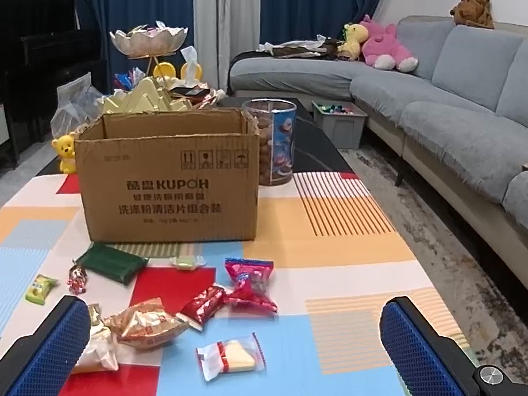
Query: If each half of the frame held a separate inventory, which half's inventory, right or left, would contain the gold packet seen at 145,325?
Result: left
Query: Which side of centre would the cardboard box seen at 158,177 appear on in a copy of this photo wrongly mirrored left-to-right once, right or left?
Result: right
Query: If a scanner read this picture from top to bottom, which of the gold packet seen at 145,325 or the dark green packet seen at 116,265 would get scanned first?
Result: the dark green packet
